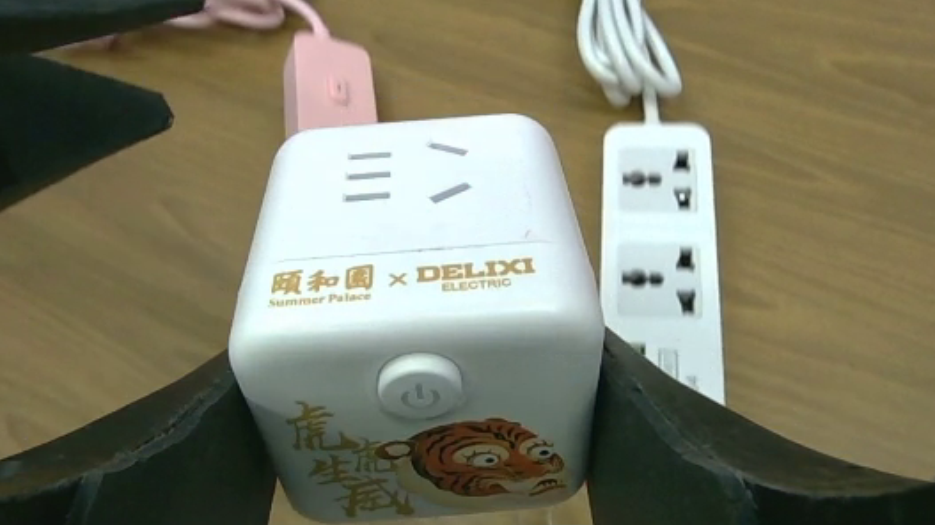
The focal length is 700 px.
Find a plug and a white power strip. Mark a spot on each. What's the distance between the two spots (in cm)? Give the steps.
Plug: pixel (330, 82), depth ≈ 36.4 cm
White power strip: pixel (660, 295), depth ≈ 29.0 cm
Difference in the image plane ≈ 18.3 cm
Depth difference = 36.4 − 29.0 = 7.4 cm
Total distance = √(difference in the image plane² + depth difference²) = √(18.3² + 7.4²) = 19.7 cm
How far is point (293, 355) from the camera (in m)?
0.100
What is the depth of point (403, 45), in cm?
41.6
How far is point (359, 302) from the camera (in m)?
0.102
